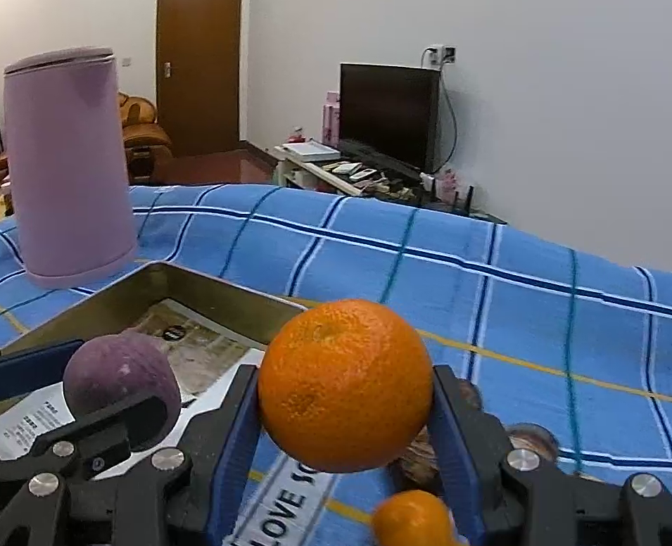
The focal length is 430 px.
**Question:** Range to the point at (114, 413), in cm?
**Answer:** From the lens, the point at (114, 413) is about 12.6 centimeters away.

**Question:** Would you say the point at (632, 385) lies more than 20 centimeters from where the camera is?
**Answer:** yes

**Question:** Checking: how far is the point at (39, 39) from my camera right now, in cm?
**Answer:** The z-distance from the camera to the point at (39, 39) is 290.0 centimeters.

